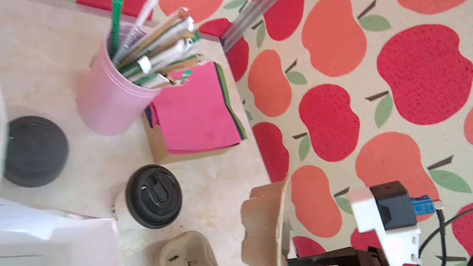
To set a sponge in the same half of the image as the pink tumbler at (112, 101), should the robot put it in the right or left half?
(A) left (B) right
A
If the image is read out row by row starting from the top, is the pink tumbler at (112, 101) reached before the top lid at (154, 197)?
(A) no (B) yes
B
